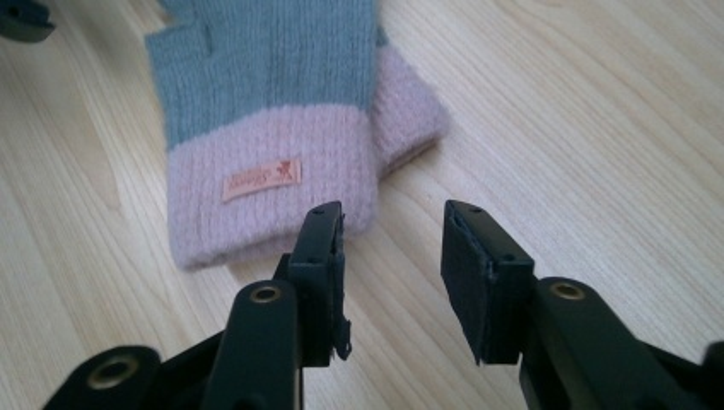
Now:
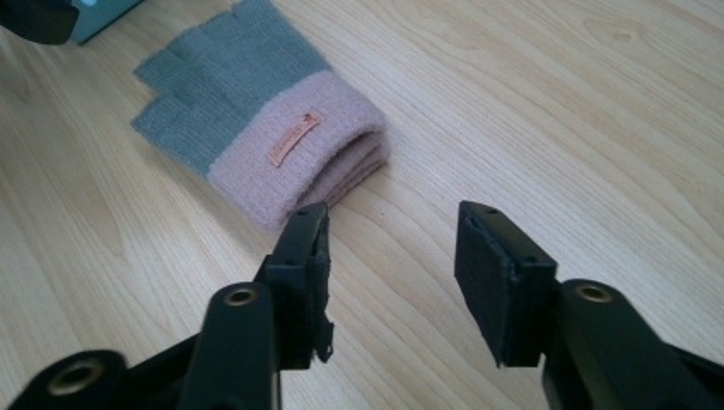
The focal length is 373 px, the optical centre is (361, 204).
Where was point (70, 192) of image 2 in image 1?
[60, 126]
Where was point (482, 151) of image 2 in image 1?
[554, 133]
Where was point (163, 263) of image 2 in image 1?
[164, 224]
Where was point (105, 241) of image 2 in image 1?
[98, 190]
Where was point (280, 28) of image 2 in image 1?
out of view
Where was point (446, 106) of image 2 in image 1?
[516, 74]
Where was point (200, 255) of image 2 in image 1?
hidden
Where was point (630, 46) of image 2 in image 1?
out of view
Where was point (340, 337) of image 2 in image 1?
[367, 335]
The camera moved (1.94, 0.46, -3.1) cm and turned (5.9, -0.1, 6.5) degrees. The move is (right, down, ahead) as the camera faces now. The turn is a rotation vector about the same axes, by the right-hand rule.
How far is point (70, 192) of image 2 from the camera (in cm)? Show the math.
Same point in image 1: (60, 126)
Lens distortion: small
Without the rotation = (60, 126) rotated by (-5.9, 0.1, -6.5) degrees = (60, 199)
Disparity in x = 60 - 70 = -10 px
Pixels from centre = 60 - 361 = -301 px
Depth = (focal length * move right - pixels from centre * move ahead) / disparity = (373 * 1.94 - (-301) * (-3.1)) / (-10) = (723.62 - 933.1) / (-10) = -209.48 / (-10) = 20.9 cm
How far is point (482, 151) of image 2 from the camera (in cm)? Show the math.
Same point in image 1: (554, 133)
Lens distortion: small
Without the rotation = (554, 133) rotated by (-5.9, 0.1, -6.5) degrees = (545, 151)
Disparity in x = 545 - 482 = 63 px
Pixels from centre = 545 - 361 = 184 px
Depth = (focal length * move right - pixels from centre * move ahead) / disparity = (373 * 1.94 - 184 * (-3.1)) / 63 = (723.62 - (-570.4)) / 63 = 1294.02 / 63 = 20.5 cm
